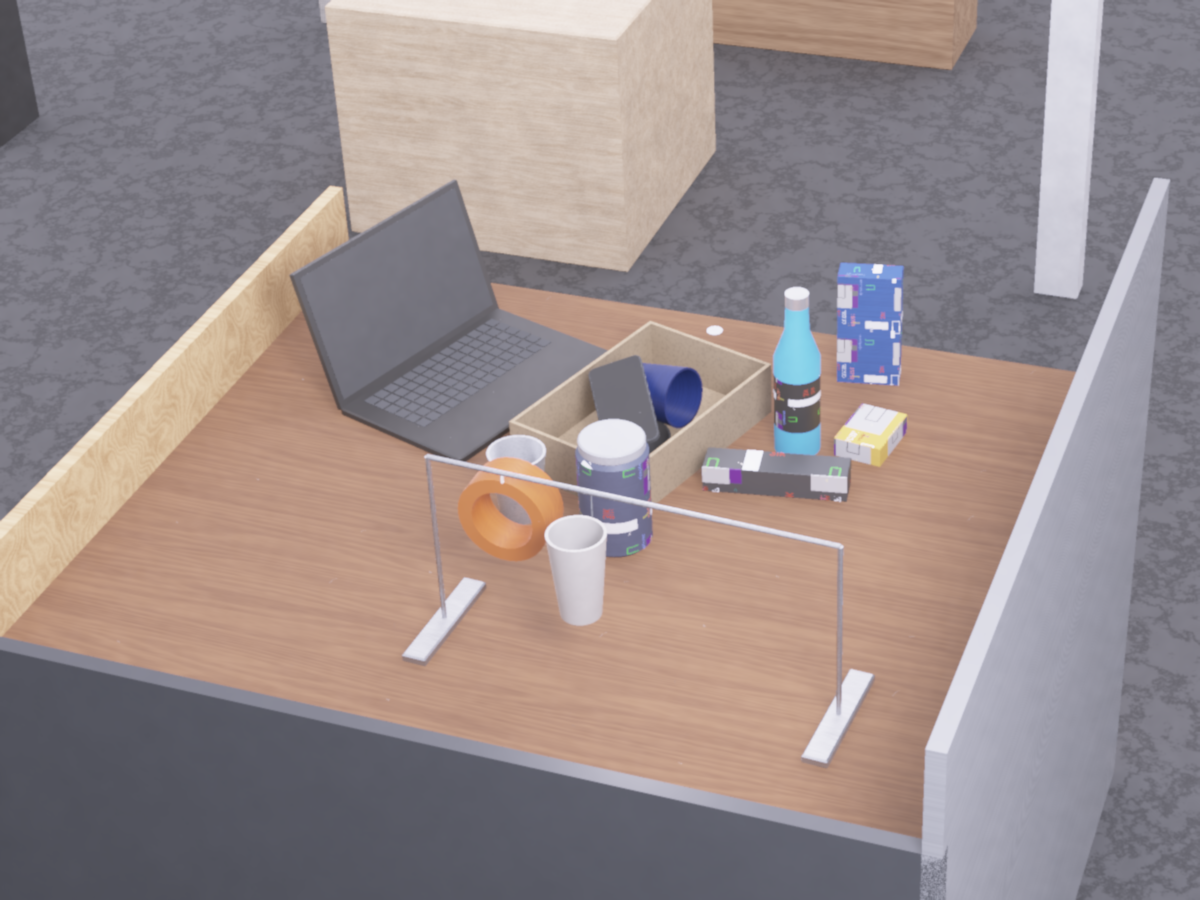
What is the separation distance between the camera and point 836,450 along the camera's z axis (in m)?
3.092

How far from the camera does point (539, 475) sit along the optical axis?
2.705 meters

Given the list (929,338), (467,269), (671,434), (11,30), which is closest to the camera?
(671,434)

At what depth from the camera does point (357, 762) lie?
2459 millimetres

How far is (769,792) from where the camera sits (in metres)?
2.572

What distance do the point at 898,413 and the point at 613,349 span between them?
0.390m

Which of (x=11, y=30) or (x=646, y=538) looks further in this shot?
(x=11, y=30)

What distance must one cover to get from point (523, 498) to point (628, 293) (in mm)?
2215

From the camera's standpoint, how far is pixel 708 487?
3.041 metres

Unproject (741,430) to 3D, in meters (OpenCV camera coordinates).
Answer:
(0.186, -0.026, 3.143)

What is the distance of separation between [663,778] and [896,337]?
2.763ft

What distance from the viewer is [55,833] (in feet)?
8.893

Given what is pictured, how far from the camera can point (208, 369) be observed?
3240mm

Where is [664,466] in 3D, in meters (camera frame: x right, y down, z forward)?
(0.081, 0.021, 3.016)

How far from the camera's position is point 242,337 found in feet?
10.880

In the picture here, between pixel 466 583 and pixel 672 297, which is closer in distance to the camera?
pixel 466 583

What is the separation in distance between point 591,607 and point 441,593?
9.25 inches

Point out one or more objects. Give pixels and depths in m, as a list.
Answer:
- bottle (797,381): 3.028 m
